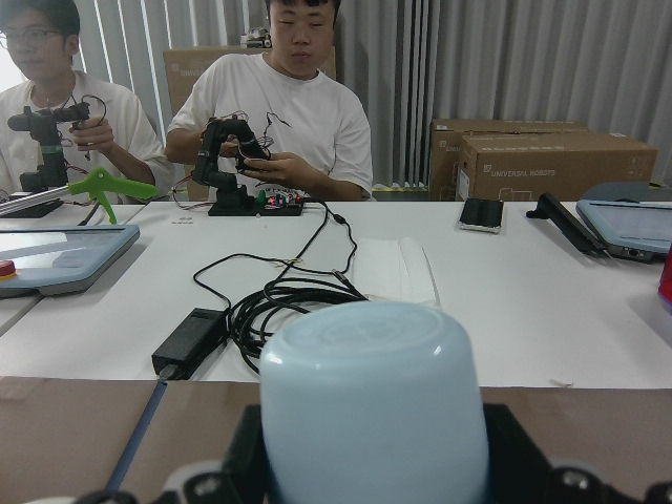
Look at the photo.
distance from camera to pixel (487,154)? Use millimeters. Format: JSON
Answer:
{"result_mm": 2450}
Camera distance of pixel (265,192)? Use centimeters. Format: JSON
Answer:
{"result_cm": 110.1}
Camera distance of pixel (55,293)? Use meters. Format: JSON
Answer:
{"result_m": 0.737}
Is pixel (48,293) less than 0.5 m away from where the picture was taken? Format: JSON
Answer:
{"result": false}
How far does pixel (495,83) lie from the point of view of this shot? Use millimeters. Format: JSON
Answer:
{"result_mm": 3081}
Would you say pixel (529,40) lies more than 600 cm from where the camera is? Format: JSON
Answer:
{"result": false}
